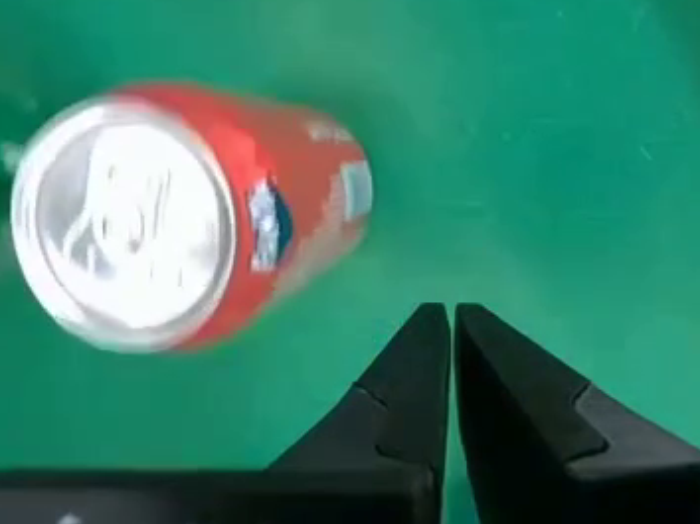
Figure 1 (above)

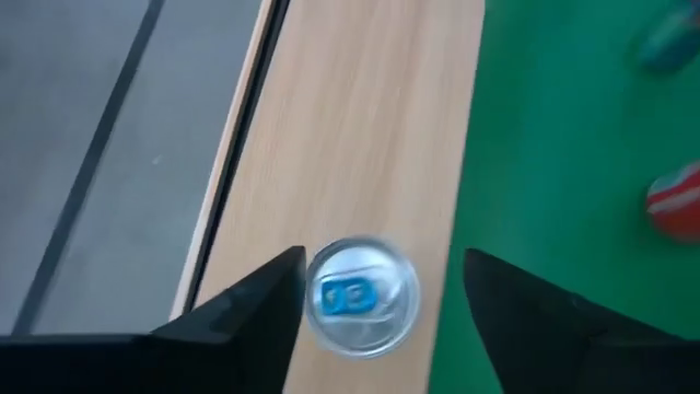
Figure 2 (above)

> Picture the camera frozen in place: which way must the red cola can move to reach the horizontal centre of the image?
Left
